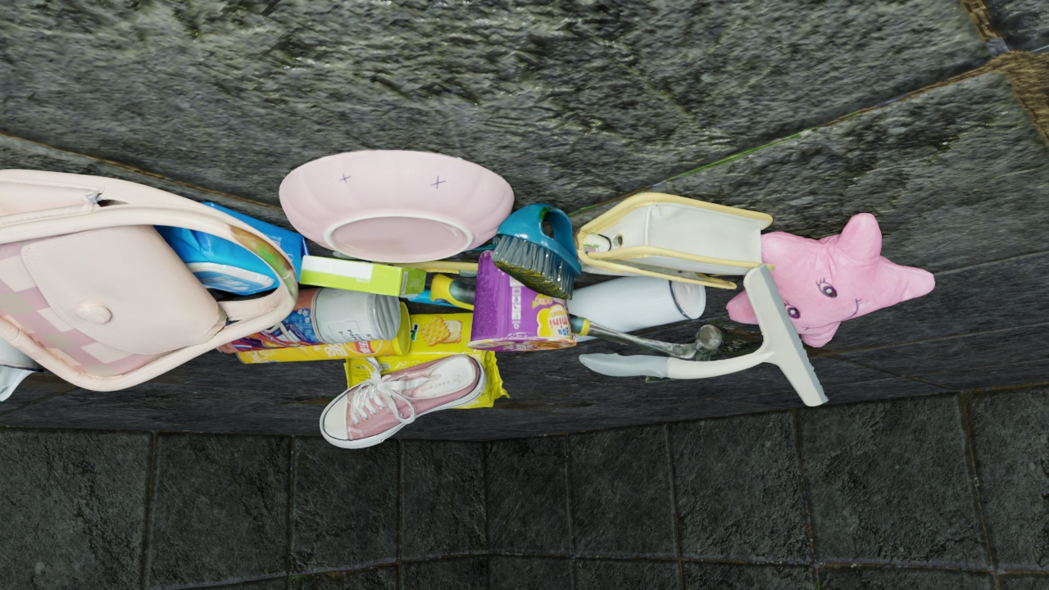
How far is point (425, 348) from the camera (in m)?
1.029
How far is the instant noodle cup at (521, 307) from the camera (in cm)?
76.9
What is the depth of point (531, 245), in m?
0.632
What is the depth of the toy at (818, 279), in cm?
77.9
